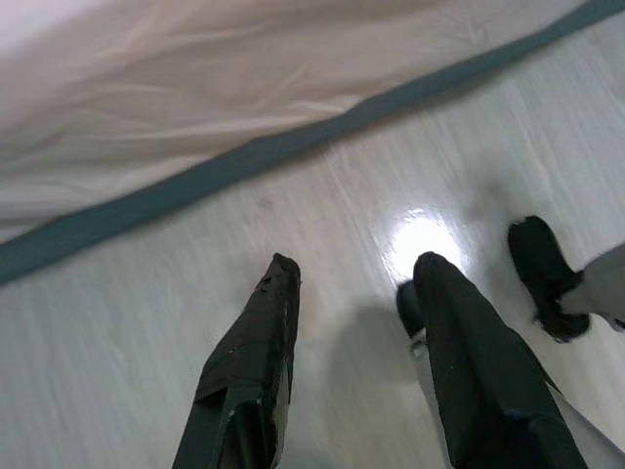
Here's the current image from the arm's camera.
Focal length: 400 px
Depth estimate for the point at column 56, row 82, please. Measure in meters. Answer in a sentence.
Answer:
The point at column 56, row 82 is at a depth of 0.296 m.
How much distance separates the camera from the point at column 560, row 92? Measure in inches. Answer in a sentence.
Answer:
Measured from the camera, the point at column 560, row 92 is 25.3 in away.
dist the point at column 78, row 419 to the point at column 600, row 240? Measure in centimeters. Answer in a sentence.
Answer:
The estimated distance from the point at column 600, row 240 to the point at column 78, row 419 is 90.5 cm.
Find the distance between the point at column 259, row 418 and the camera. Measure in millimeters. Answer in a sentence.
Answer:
In camera coordinates, the point at column 259, row 418 has a depth of 64 mm.
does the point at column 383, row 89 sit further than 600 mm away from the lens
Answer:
no
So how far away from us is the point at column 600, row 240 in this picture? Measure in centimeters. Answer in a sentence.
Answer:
The estimated depth of the point at column 600, row 240 from the camera is 62.6 cm.
